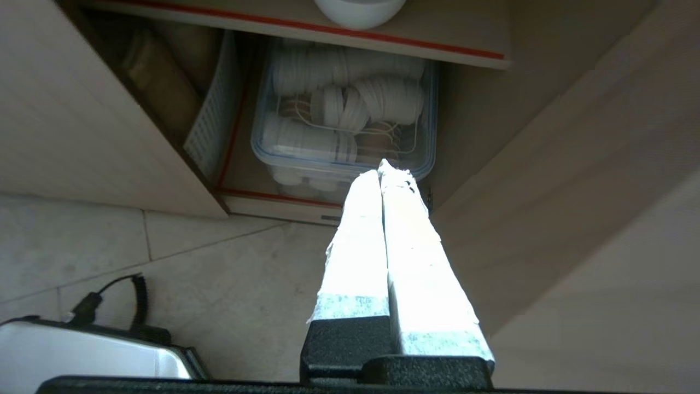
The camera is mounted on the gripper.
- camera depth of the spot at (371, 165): 57.9 cm.
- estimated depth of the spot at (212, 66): 65.7 cm.
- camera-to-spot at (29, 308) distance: 72.8 cm.
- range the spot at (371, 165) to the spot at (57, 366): 53.4 cm.
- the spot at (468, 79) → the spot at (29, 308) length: 95.9 cm.
